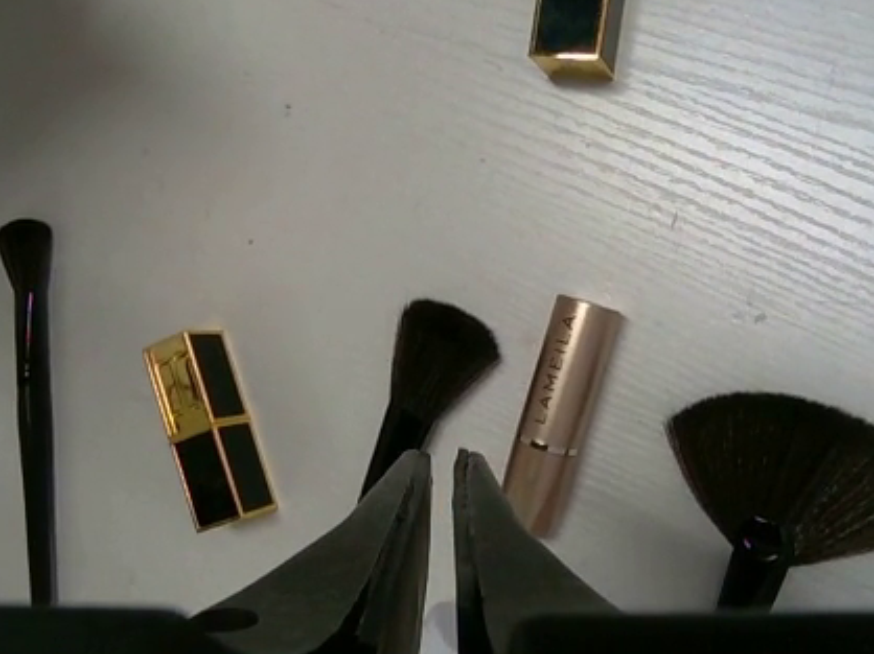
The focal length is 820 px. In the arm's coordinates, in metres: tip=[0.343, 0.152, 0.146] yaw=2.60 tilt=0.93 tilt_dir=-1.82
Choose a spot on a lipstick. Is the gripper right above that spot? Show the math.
Lipstick: pixel (576, 347)
Going straight down, the gripper lands at: (601, 426)
Offset right in the picture ≈ -0.005 m
Offset up in the picture ≈ 0.025 m
Picture right, in the arm's axes = (cos(yaw), sin(yaw)) = (cos(2.60), sin(2.60)) = (-0.857, 0.516)
Picture up, in the arm's axes = (-sin(yaw), cos(yaw)) = (-0.516, -0.857)
Move = offset right × picture right + offset up × picture up = -0.005 × (-0.857, 0.516) + 0.025 × (-0.516, -0.857) = (-0.009, -0.024) m
Target = tip + move = (0.343, 0.152) + (-0.009, -0.024) = (0.334, 0.128) m
Length of the move = √((-0.009)² + (-0.024)²) = 0.026 m
Lined up (within 0.02 m)? 0.026 ≥ 0.02, so no
